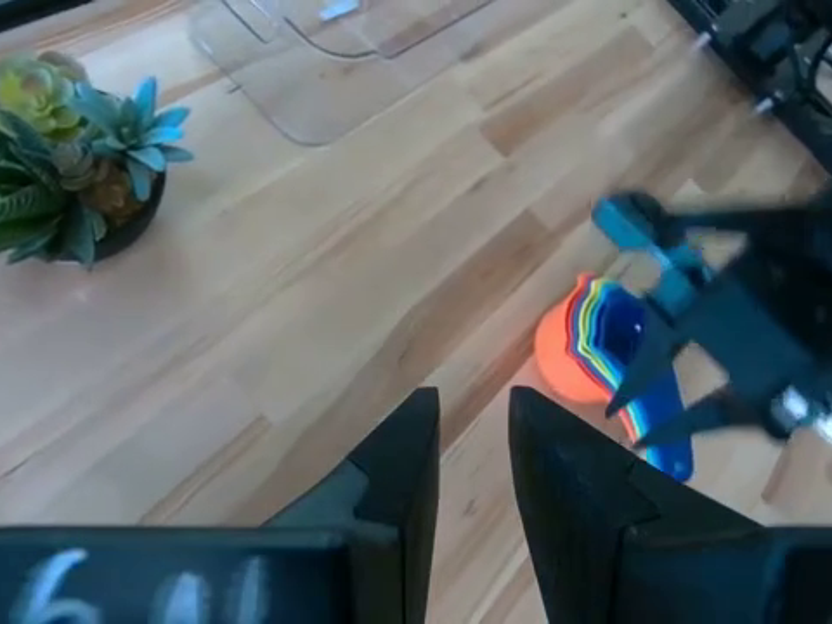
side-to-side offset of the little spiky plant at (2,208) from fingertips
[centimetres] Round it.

20cm left or so.

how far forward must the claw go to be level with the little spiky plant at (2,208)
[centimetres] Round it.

Looks like 15cm.

